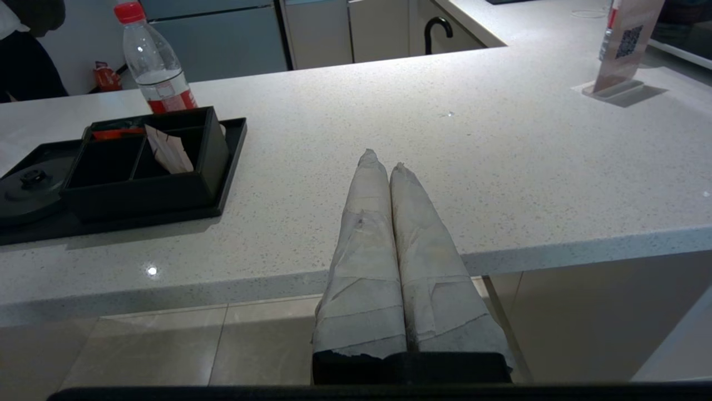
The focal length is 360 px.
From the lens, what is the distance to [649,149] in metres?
0.435

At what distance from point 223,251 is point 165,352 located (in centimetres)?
108.2

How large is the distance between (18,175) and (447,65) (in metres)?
0.734

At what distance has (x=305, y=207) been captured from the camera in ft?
1.387

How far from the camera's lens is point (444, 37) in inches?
40.97

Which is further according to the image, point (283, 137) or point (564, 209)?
point (283, 137)

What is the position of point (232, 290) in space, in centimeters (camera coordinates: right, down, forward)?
(-12.5, 8.9, 35.9)

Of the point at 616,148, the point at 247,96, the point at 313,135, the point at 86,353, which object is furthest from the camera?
the point at 86,353

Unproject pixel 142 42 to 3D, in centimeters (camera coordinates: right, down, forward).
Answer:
(-27.7, -20.8, 45.6)

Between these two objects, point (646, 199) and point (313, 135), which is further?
point (313, 135)

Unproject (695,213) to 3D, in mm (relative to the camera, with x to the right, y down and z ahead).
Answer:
(341, 10, 351)

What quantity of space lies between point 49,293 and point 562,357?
0.918 metres

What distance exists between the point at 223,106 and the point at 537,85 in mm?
561

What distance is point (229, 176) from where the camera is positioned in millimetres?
475

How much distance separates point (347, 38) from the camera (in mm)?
1764

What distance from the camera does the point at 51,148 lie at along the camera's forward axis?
0.607 metres

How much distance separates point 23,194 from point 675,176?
2.644 ft

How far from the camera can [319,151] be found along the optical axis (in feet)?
1.669

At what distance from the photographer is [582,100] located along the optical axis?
543 mm

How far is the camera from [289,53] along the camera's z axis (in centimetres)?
180.2

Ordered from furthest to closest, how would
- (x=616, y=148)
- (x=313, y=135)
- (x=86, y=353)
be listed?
(x=86, y=353) > (x=313, y=135) > (x=616, y=148)

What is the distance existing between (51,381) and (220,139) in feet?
4.049

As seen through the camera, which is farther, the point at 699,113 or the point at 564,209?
the point at 699,113
